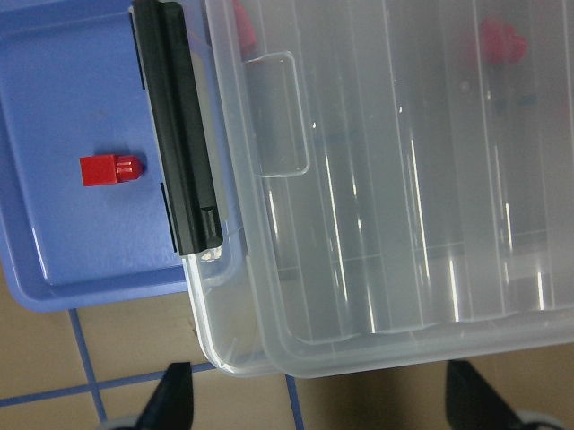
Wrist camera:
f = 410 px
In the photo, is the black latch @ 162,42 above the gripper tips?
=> Yes
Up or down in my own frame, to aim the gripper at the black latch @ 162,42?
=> Up
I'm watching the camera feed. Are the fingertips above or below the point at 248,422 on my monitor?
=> Above
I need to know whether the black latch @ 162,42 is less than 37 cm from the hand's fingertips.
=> Yes
